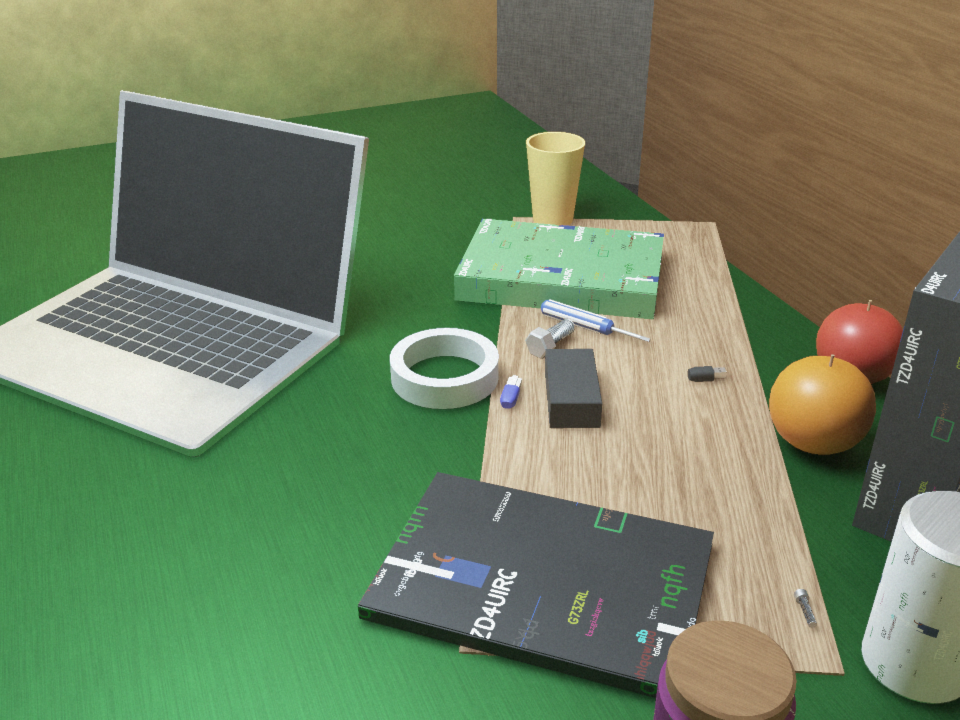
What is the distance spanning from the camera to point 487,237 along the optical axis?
109.7cm

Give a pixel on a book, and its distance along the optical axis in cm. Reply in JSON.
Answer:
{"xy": [542, 581], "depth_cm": 67.7}

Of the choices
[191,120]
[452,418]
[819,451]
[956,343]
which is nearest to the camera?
[956,343]

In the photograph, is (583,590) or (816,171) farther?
(816,171)

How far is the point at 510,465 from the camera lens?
804 mm

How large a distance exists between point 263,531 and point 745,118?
1112mm

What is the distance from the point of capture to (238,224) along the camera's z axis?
0.998 m

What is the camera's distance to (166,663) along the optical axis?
63.9cm

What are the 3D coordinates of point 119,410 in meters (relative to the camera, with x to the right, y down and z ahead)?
(-0.316, 0.044, 0.858)

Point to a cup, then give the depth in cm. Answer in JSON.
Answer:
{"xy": [554, 175], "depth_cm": 114.1}

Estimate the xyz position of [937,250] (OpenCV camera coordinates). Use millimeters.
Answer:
(579, -139, 1238)

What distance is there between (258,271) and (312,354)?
0.124 metres

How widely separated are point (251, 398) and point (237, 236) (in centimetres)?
21.1

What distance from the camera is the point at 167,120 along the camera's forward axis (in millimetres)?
1018

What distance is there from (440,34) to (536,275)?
708mm

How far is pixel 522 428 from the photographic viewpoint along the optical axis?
847 mm

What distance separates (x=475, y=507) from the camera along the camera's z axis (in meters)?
0.742

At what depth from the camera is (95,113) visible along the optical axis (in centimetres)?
142.5

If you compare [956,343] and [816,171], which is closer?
[956,343]
